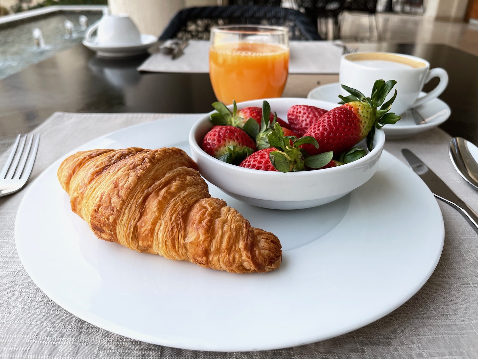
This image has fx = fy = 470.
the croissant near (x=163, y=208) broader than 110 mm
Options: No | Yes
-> No
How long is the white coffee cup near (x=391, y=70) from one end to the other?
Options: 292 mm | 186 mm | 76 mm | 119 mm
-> 119 mm
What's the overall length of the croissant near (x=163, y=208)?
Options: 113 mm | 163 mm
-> 163 mm
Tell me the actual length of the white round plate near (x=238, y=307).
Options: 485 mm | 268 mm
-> 268 mm
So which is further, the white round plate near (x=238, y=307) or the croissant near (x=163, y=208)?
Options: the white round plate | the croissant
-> the croissant
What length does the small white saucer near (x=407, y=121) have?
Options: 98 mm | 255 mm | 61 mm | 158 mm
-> 158 mm
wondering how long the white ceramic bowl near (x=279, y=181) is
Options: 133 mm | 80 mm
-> 133 mm
